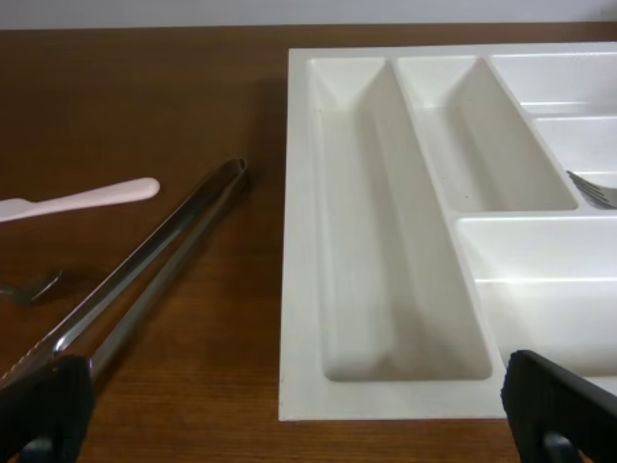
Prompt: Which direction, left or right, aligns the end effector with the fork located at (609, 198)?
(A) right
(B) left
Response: (A)

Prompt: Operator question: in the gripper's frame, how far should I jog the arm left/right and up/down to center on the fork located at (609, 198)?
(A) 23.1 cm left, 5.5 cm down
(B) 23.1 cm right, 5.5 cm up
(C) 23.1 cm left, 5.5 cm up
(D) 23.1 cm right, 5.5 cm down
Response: (D)

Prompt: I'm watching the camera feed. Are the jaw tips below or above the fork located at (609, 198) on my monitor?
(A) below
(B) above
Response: (A)

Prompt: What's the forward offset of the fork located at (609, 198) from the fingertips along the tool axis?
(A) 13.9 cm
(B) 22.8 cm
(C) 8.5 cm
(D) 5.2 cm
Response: (B)

